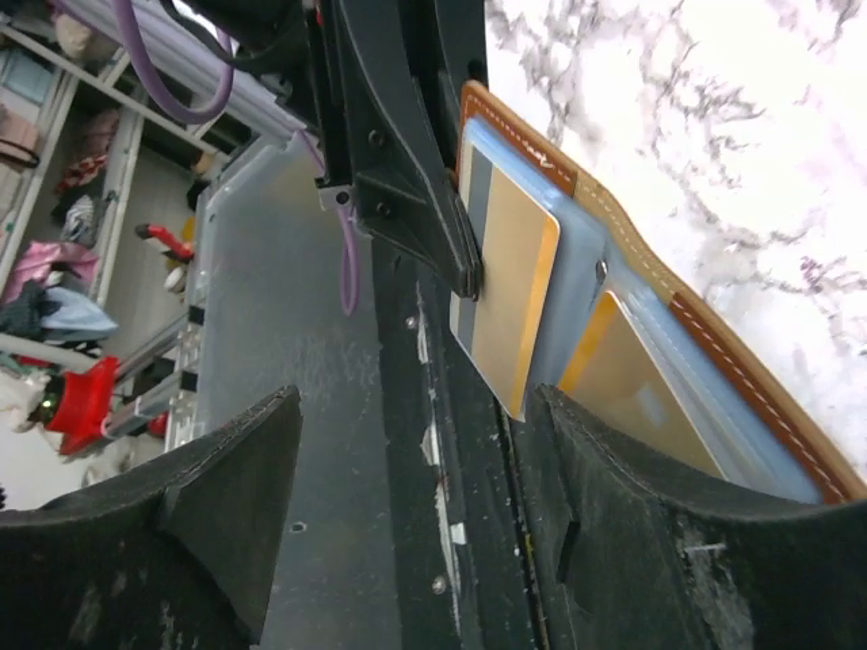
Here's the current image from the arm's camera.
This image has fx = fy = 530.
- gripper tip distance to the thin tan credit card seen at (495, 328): 53 millimetres
